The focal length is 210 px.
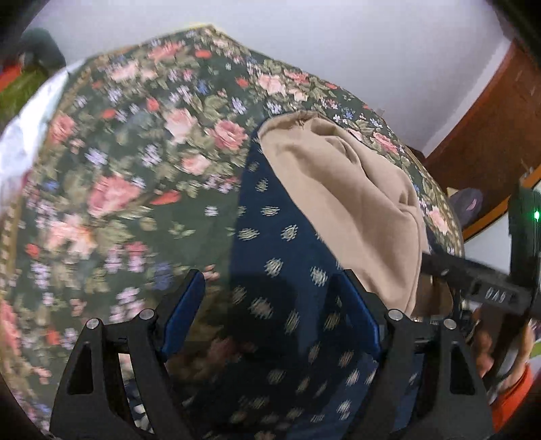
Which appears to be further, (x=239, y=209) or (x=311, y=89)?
(x=311, y=89)

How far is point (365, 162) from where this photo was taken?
17.2 cm

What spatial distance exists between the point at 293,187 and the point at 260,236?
5.5 centimetres

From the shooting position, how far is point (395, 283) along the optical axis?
12.8 centimetres

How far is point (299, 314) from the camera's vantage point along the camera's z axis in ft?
0.354

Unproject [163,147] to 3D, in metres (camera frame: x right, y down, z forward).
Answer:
(-0.133, -0.087, 0.222)

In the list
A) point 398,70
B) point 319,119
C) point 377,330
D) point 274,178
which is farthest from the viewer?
point 398,70

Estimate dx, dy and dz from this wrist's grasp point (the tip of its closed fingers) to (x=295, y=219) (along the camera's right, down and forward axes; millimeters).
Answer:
(17, -34, 11)

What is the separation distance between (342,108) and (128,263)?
397mm

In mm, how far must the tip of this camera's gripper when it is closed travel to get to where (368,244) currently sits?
76

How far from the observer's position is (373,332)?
0.065 m

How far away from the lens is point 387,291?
127 millimetres

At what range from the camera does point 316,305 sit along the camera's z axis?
0.114m

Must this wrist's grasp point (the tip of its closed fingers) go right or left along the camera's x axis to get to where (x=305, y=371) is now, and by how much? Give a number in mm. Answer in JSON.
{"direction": "right", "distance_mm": 20}

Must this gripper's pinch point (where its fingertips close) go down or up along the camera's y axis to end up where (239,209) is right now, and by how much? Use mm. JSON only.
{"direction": "up", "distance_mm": 41}

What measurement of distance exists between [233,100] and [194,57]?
4.40 inches

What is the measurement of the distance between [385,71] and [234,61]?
126.5 centimetres

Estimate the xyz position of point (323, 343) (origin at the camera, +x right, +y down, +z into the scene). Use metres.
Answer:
(0.032, 0.076, 0.107)

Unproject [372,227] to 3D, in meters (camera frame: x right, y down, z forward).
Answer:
(0.076, 0.008, 0.144)

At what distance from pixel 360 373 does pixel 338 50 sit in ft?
4.400

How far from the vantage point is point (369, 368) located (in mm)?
111

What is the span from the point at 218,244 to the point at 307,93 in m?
0.320

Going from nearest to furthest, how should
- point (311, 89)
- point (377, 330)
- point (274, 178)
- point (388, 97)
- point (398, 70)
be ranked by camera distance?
point (377, 330), point (274, 178), point (311, 89), point (398, 70), point (388, 97)

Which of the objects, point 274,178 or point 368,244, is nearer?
point 368,244

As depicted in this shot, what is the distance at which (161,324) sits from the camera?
0.064m

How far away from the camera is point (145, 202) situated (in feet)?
0.565

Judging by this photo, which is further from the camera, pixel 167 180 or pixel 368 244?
pixel 167 180
